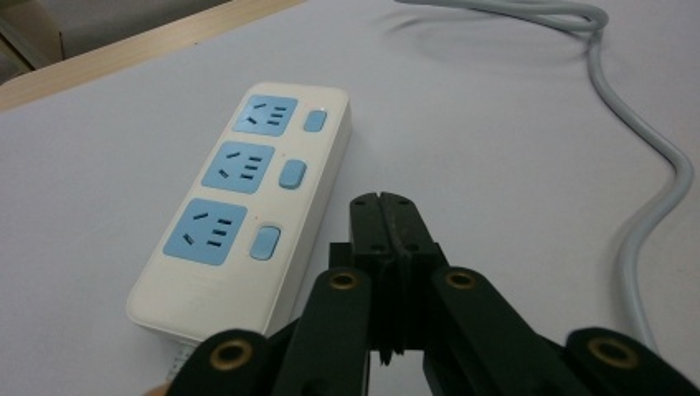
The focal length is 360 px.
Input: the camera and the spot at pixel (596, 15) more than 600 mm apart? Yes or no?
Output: No.
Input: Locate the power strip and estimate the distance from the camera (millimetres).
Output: (243, 215), 184 mm
